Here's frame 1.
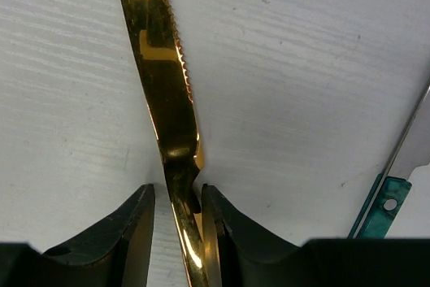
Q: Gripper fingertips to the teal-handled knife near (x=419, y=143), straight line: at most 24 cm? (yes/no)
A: Yes.
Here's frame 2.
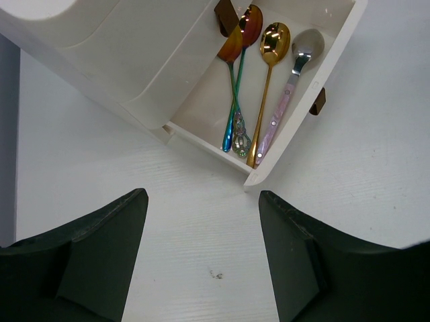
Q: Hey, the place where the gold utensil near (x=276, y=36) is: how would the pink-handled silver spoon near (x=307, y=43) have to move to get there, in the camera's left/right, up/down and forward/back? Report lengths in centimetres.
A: left by 4.1, then up by 0.9, then forward by 0.0
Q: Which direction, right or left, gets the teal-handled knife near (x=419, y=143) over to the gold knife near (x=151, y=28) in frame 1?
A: left
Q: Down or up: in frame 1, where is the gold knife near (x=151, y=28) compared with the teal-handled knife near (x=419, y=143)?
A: up
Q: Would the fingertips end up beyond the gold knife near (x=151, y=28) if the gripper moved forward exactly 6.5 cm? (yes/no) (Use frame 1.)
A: Yes.
